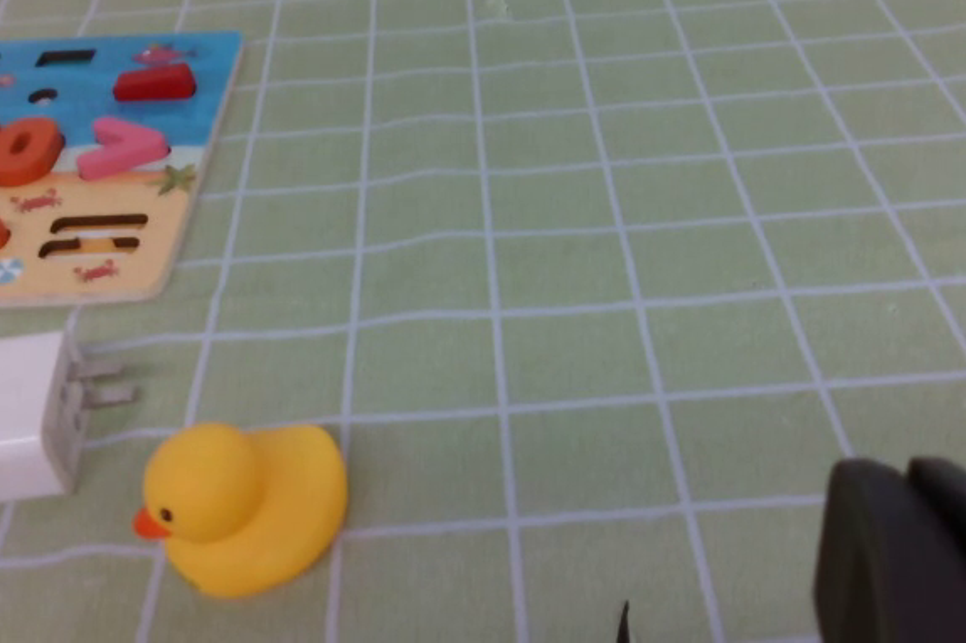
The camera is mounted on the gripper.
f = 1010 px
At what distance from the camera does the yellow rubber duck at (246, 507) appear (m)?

Around 0.265 metres

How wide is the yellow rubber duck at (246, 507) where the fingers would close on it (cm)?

Around 5.4 centimetres

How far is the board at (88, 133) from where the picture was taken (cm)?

Around 43.3 centimetres

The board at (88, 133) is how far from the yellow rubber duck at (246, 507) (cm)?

Around 23.0 centimetres

